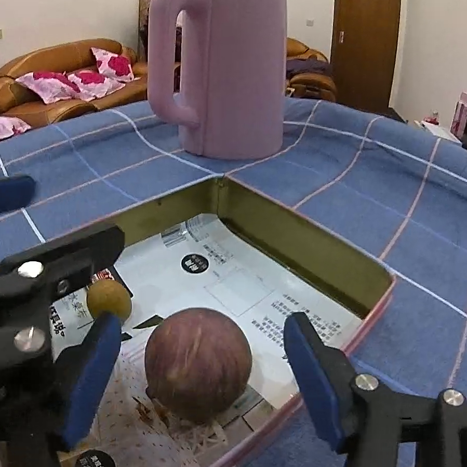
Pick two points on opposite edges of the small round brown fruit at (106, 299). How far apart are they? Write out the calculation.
Actual size ≈ 2.7 cm
Opposite edges: (86, 294), (131, 305)
Size in the image = √((131 - 86)² + (305 - 294)²) = 46 px
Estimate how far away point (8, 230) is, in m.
0.251
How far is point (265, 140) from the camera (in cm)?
37.0
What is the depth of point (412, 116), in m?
2.790
